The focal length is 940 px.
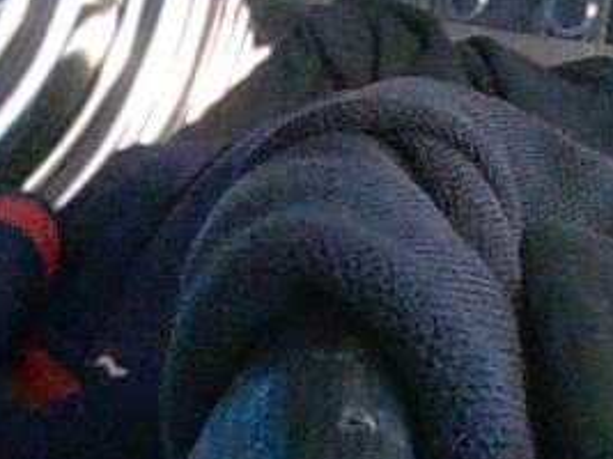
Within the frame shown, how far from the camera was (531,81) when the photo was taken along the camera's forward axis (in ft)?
0.710

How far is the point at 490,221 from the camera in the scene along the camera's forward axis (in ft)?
0.256

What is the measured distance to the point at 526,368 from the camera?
67 millimetres

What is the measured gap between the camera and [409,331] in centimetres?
6.1

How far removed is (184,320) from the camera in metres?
0.073

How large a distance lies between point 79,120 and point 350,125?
45.5 centimetres

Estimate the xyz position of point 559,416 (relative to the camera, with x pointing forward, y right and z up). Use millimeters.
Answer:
(61, 16, -12)

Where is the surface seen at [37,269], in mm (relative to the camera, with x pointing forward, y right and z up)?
(154, -43, -6)

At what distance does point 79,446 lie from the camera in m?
0.119

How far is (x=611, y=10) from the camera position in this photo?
1.197ft

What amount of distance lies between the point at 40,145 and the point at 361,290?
0.479 meters

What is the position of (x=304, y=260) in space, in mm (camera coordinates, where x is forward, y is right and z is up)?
(64, 0, -2)

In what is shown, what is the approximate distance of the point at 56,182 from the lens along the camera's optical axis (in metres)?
0.515

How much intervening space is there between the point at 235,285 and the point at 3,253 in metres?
0.097

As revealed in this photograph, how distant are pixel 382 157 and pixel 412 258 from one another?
18 millimetres

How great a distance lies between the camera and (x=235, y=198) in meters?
0.077

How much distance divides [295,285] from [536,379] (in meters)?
0.018
